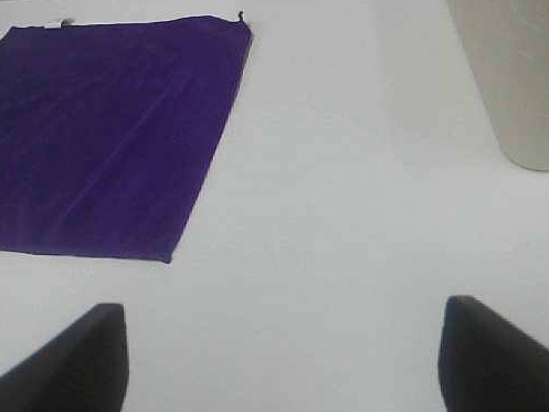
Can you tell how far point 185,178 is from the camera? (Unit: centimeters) 49.3
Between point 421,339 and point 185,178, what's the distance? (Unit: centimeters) 24.4
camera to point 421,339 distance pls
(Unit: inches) 14.5
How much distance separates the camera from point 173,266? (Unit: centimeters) 43.6
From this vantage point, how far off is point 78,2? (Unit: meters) 0.712
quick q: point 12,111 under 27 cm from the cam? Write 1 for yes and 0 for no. 0
